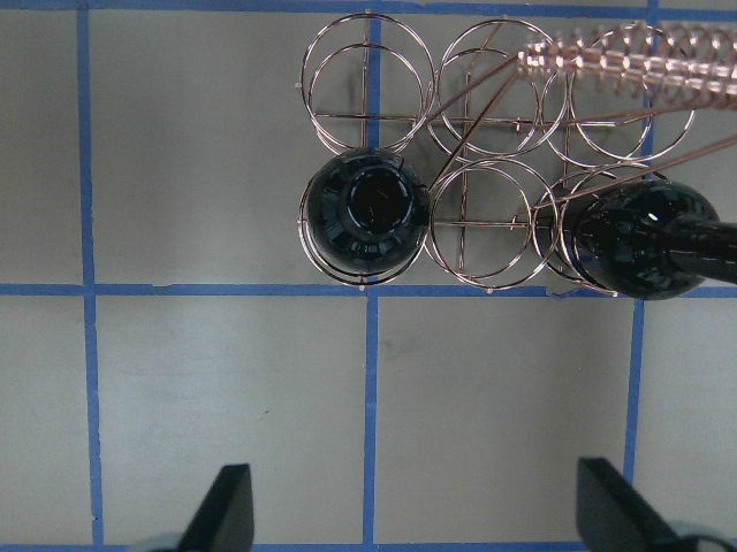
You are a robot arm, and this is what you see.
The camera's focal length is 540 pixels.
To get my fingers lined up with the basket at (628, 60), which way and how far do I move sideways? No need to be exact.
2 in right, roughly.
